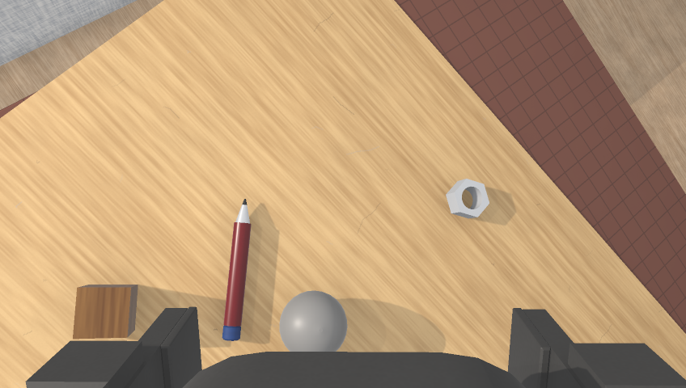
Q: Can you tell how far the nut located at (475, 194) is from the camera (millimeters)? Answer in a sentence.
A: The range from the camera to the nut located at (475, 194) is 362 millimeters.
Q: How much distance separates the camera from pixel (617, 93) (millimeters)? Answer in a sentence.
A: The camera is separated from pixel (617, 93) by 421 millimeters.
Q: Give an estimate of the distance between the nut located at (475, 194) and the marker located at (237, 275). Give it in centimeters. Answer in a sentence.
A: A straight line from the nut located at (475, 194) to the marker located at (237, 275) would be 18.4 centimeters long.
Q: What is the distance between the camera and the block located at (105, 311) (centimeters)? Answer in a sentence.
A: In camera coordinates, the block located at (105, 311) has a depth of 26.8 centimeters.
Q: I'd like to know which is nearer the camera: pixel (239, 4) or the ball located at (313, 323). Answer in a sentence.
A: For pixel (239, 4) versus the ball located at (313, 323), closer to the camera is the ball located at (313, 323).
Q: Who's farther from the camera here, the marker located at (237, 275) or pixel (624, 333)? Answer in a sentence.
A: Seen from the camera, of the marker located at (237, 275) and pixel (624, 333) the further one is pixel (624, 333).
